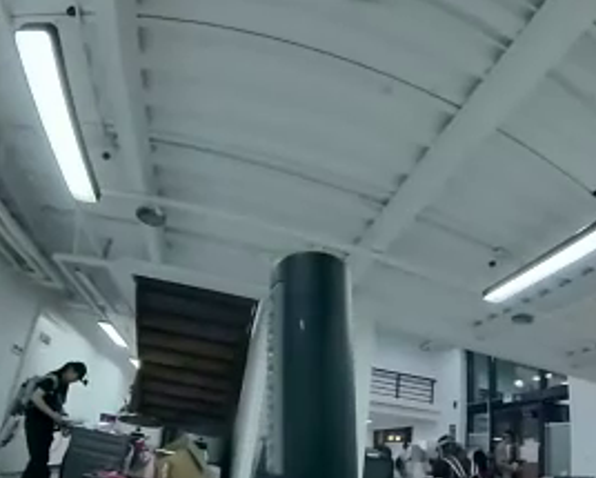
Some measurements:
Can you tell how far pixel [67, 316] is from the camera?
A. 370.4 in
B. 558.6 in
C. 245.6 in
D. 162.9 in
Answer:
D.
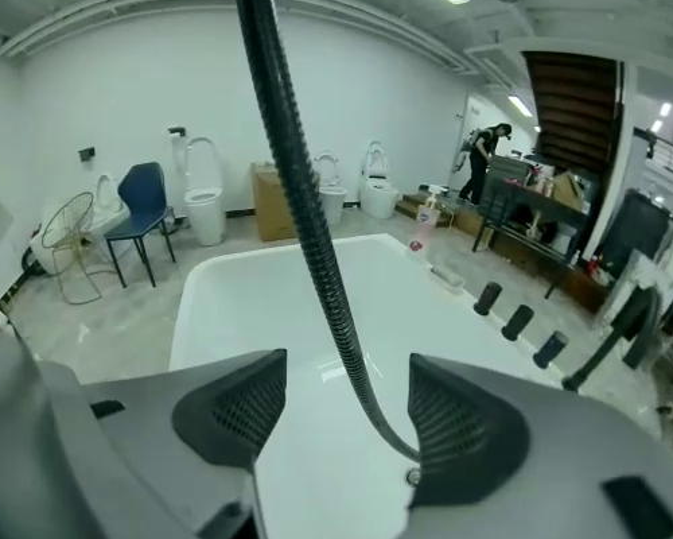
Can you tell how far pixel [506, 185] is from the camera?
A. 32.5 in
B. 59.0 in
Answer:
B.
